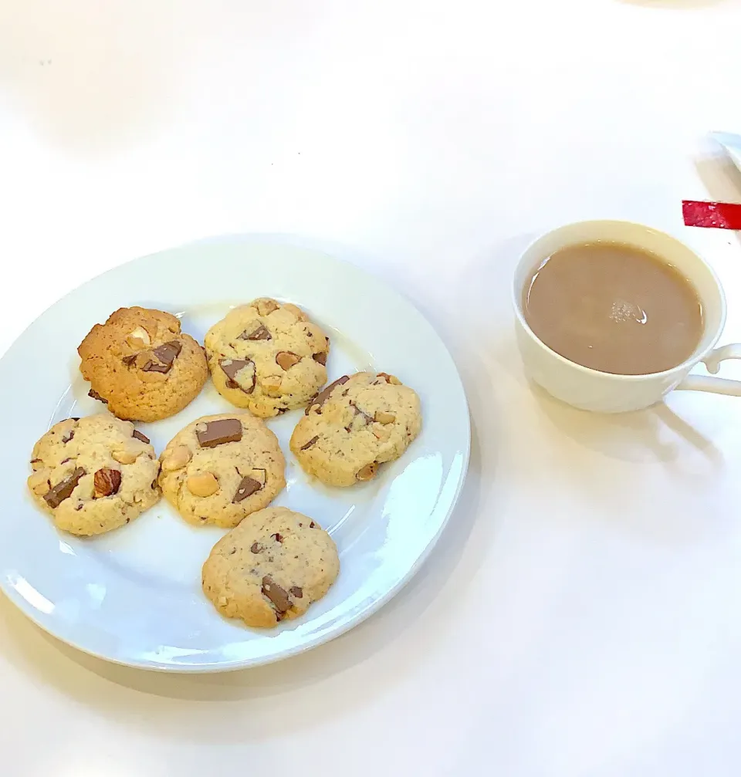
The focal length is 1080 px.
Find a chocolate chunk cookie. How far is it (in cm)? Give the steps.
Position in the image: (271, 568)
Opposite edges: (207, 594), (333, 542)
Span in the image = √((333 − 207)² + (594 − 542)²) = 136 px
Real span ≈ 6.6 cm
Depth = focal length × real span ÷ span in the image = 1080 × 6.6 ÷ 136 = 52.4 cm
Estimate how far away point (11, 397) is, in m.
0.59
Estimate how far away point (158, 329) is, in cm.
60.2
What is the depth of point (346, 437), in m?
0.56
